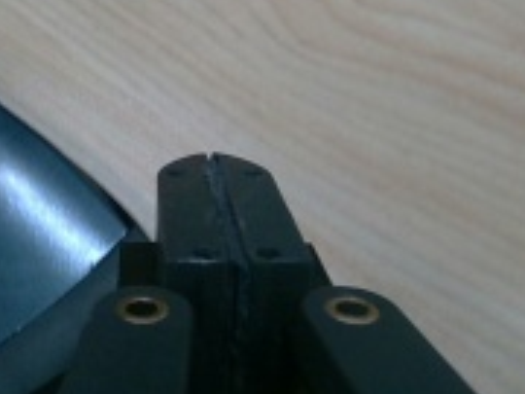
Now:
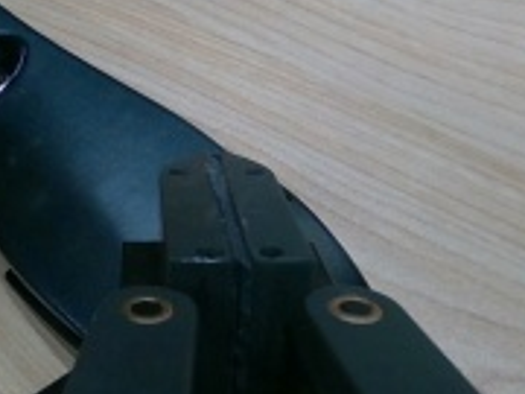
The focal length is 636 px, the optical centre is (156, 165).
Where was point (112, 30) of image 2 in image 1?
[1, 56]
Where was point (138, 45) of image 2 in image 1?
[22, 74]
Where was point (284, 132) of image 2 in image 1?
[134, 178]
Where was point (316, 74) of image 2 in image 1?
[173, 124]
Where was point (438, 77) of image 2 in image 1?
[274, 141]
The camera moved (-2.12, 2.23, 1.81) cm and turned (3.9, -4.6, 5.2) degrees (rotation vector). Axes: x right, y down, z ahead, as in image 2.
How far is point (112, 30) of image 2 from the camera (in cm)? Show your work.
Match in image 1: (1, 56)
Lens distortion: small
With the camera's turn undone = (1, 56) rotated by (-3.9, 4.6, -5.2) degrees = (48, 113)
Disparity in y = 113 - 30 = 83 px
Pixels from centre = 113 - 165 = -52 px
Depth = (focal length × move down - pixels from centre × move ahead) / disparity = (636 × 2.23 - (-52) × 1.81) / 83 = (1418.28 - (-94.12)) / 83 = 1512.4 / 83 = 18.2 cm
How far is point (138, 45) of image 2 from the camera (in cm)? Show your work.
Match in image 1: (22, 74)
Lens distortion: small
With the camera's turn undone = (22, 74) rotated by (-3.9, 4.6, -5.2) degrees = (70, 129)
Disparity in y = 129 - 45 = 84 px
Pixels from centre = 129 - 165 = -36 px
Depth = (focal length × move down - pixels from centre × move ahead) / disparity = (636 × 2.23 - (-36) × 1.81) / 84 = (1418.28 - (-65.16)) / 84 = 1483.44 / 84 = 17.7 cm
